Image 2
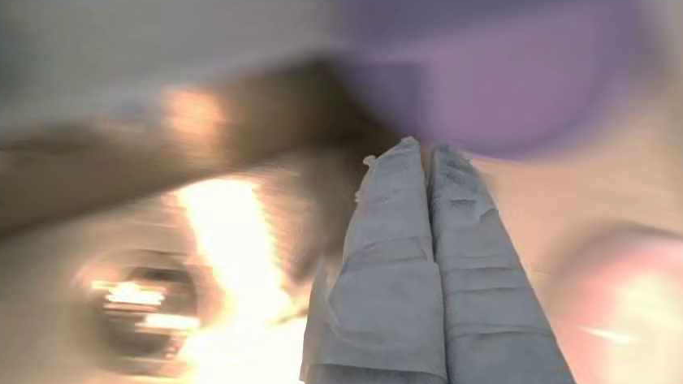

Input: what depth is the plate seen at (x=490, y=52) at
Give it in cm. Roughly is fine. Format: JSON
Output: {"answer_cm": 35}
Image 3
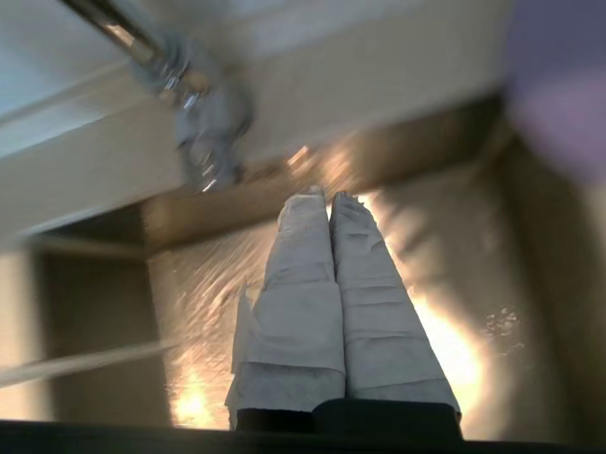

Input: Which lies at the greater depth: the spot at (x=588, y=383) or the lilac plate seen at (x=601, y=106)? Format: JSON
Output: {"answer": "spot at (x=588, y=383)"}
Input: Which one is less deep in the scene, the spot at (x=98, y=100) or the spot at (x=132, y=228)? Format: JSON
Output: {"answer": "spot at (x=98, y=100)"}
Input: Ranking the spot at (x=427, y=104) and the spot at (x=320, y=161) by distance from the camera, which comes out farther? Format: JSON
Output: {"answer": "spot at (x=320, y=161)"}
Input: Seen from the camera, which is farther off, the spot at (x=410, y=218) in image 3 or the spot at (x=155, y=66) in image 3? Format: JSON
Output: {"answer": "spot at (x=410, y=218) in image 3"}
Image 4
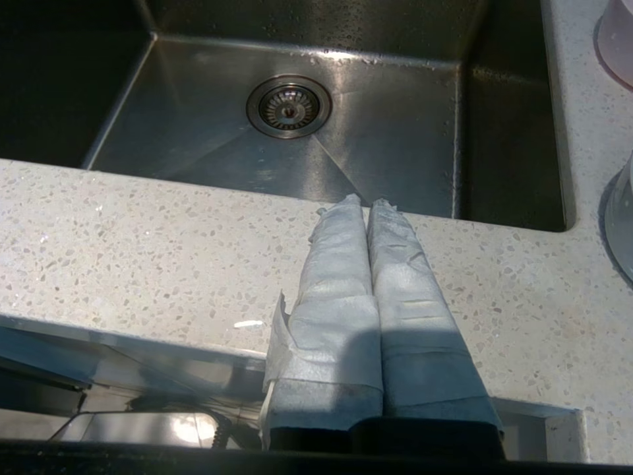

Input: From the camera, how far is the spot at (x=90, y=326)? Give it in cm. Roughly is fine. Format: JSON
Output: {"answer_cm": 22}
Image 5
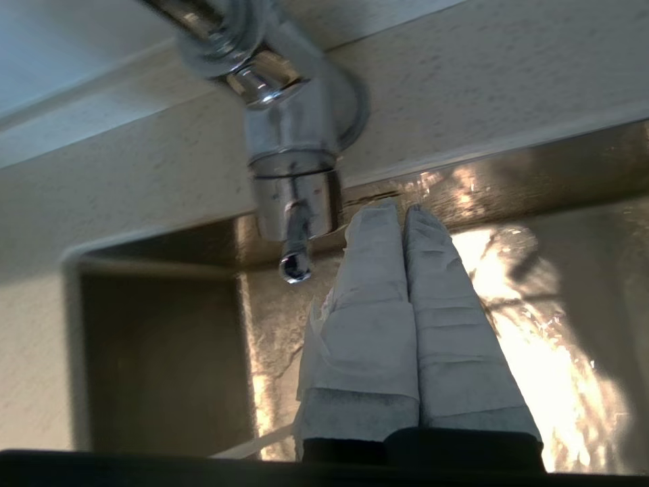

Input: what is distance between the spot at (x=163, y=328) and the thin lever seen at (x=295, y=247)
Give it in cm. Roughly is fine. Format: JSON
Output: {"answer_cm": 30}
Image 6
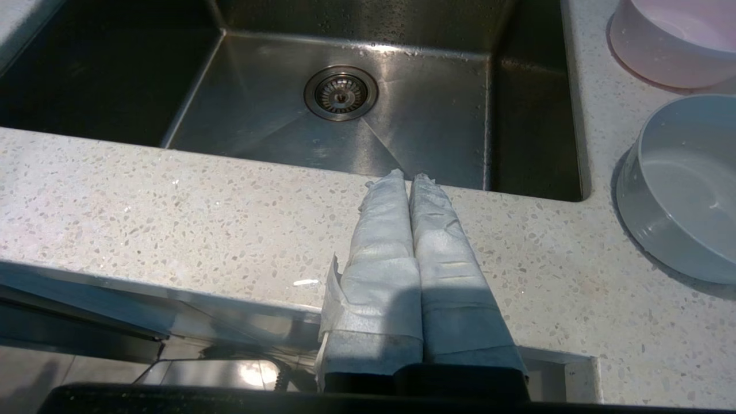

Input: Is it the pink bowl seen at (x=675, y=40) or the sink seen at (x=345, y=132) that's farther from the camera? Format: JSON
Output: {"answer": "sink"}
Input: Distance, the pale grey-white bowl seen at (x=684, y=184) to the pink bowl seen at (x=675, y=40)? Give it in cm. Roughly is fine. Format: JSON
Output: {"answer_cm": 11}
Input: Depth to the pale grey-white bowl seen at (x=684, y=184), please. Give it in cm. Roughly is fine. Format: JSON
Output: {"answer_cm": 26}
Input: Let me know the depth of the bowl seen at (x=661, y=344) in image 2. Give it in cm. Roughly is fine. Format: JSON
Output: {"answer_cm": 33}
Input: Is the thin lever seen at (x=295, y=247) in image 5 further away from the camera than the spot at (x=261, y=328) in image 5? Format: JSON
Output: {"answer": false}
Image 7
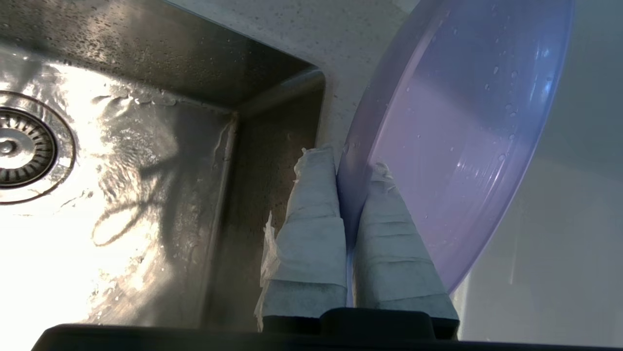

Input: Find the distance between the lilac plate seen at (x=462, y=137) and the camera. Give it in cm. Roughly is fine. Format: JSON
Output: {"answer_cm": 21}
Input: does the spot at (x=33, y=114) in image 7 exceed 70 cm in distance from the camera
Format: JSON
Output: {"answer": false}
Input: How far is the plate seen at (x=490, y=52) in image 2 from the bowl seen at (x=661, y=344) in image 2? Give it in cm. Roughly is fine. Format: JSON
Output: {"answer_cm": 22}
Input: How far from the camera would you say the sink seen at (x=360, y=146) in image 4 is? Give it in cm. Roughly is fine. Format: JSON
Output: {"answer_cm": 57}
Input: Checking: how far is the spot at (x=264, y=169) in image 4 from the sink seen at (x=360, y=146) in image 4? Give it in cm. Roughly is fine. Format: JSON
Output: {"answer_cm": 13}
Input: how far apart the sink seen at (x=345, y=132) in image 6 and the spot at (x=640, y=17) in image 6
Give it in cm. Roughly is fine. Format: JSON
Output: {"answer_cm": 38}
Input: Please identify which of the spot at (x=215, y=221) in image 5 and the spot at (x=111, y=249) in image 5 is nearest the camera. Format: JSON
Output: {"answer": "spot at (x=215, y=221) in image 5"}
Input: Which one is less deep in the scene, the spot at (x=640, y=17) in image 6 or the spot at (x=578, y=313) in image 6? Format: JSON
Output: {"answer": "spot at (x=578, y=313) in image 6"}
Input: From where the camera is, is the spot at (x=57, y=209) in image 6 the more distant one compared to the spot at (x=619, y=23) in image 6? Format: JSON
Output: {"answer": false}
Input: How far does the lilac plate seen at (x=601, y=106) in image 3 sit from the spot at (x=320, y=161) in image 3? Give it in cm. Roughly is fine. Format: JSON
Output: {"answer_cm": 22}
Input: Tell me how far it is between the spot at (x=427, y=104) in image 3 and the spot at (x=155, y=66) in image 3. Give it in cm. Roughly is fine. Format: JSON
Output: {"answer_cm": 21}
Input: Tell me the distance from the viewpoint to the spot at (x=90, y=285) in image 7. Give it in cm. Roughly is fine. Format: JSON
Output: {"answer_cm": 39}
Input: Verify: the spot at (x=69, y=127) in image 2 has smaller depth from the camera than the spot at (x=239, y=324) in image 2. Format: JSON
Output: {"answer": true}
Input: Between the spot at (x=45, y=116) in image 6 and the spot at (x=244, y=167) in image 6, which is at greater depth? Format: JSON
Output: {"answer": "spot at (x=45, y=116) in image 6"}
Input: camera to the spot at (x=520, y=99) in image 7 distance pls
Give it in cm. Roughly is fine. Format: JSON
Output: {"answer_cm": 22}
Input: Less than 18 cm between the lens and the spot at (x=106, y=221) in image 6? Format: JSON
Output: {"answer": false}
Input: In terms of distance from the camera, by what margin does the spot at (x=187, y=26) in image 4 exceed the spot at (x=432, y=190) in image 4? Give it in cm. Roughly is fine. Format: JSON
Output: {"answer_cm": 12}
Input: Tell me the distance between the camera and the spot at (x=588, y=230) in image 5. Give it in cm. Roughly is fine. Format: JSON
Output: {"answer_cm": 41}
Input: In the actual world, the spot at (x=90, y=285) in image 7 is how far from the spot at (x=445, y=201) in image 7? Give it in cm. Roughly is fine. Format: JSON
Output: {"answer_cm": 43}
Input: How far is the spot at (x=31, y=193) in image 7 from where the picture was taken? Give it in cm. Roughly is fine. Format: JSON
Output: {"answer_cm": 36}
